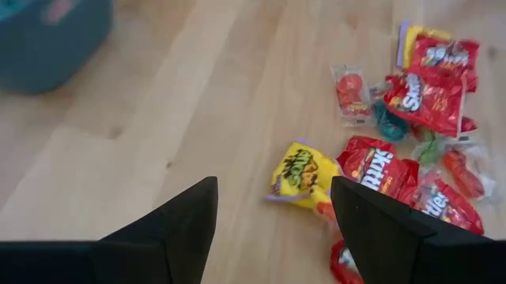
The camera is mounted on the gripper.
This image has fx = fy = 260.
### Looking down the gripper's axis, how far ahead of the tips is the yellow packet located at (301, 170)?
0.082 meters.

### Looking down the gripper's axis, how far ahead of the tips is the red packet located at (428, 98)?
0.147 meters.

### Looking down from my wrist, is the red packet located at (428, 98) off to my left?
No.

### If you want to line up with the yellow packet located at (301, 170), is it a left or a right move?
Right.

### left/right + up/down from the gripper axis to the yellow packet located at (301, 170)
Right by 0.025 meters, down by 0.031 meters.

